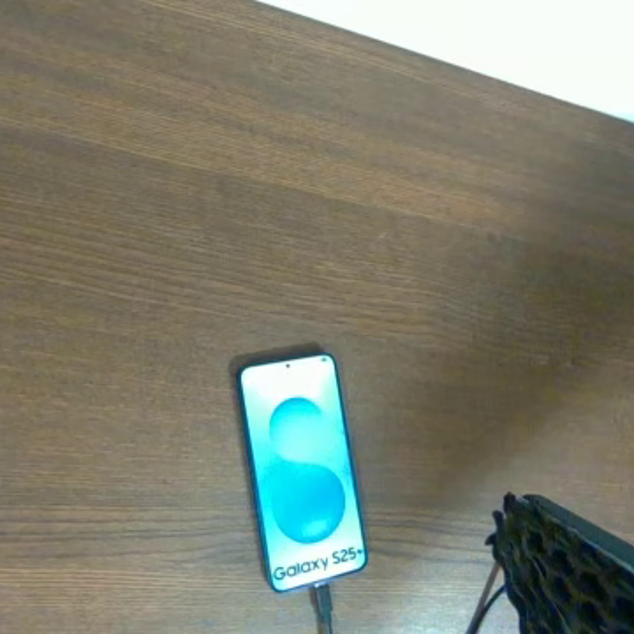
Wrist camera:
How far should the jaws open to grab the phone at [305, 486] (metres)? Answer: About 0.075 metres.
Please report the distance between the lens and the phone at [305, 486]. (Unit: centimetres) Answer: About 40.4 centimetres.
